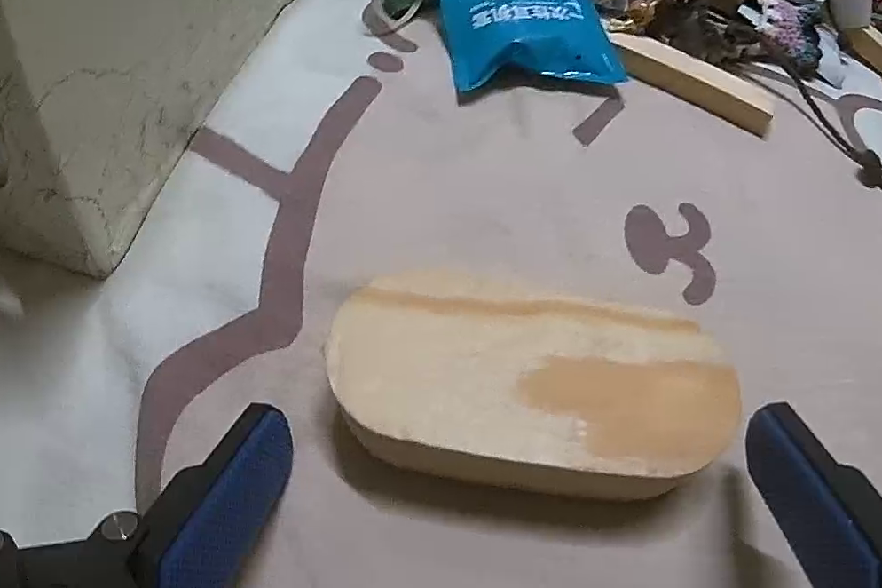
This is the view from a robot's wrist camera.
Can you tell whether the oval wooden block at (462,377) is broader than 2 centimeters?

yep

